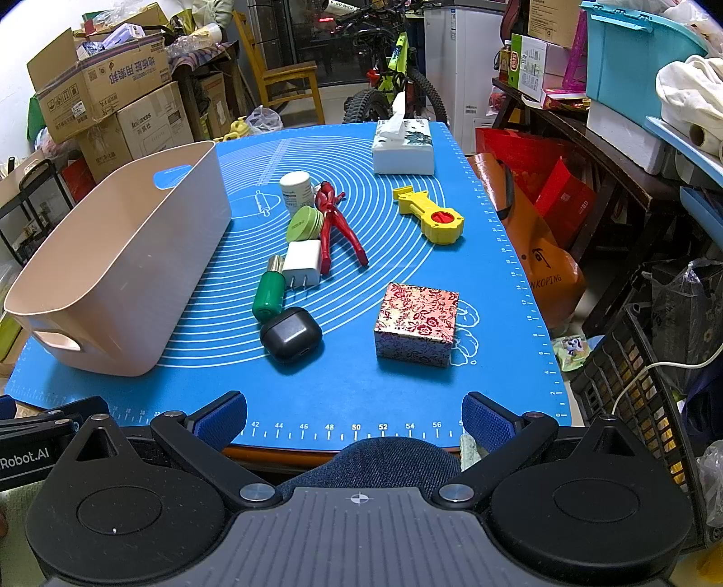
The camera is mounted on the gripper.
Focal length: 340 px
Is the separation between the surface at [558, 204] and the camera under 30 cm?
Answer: No.
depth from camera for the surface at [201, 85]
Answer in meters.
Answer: Roughly 1.180 m.
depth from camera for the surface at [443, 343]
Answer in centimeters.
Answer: Roughly 23.6 cm.
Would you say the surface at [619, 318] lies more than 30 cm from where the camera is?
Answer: Yes.
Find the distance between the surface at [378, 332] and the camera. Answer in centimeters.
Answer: Roughly 24.7 cm.
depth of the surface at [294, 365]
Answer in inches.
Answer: Roughly 10.8 in.
